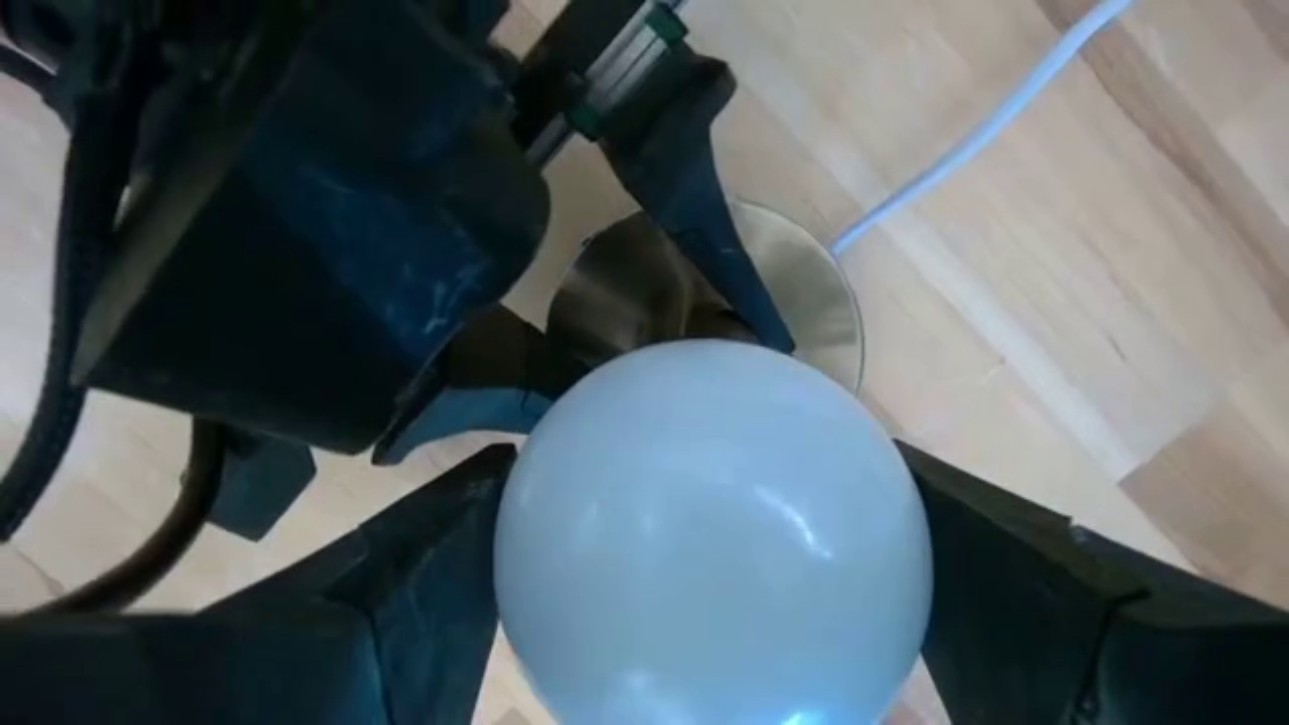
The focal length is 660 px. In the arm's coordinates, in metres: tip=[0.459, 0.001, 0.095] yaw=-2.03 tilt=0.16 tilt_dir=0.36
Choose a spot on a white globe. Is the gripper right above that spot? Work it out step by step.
White globe: pixel (713, 544)
Going straight down, the gripper lands at: (705, 474)
Gap right in the image ≈ 0.001 m
Gap up in the image ≈ 0.006 m (as if seen from straight overhead; perspective puts the point's pixel below the landing spot)
Image right, in the arm's axes = (cos(yaw), sin(yaw)) = (cos(-2.03), sin(-2.03)) = (-0.443, -0.896)
Image up, in the arm's axes = (-sin(yaw), cos(yaw)) = (0.896, -0.443)
Move = gap right × image right + gap up × image up = 0.001 × (-0.443, -0.896) + 0.006 × (0.896, -0.443) = (0.005, -0.004) m
Target = tip + move = (0.459, 0.001) + (0.005, -0.004) = (0.464, -0.003) m
Distance to move = √(0.005² + (-0.004)²) = 0.006 m
Lined up (within 0.02 m)? 0.006 < 0.02, so yes
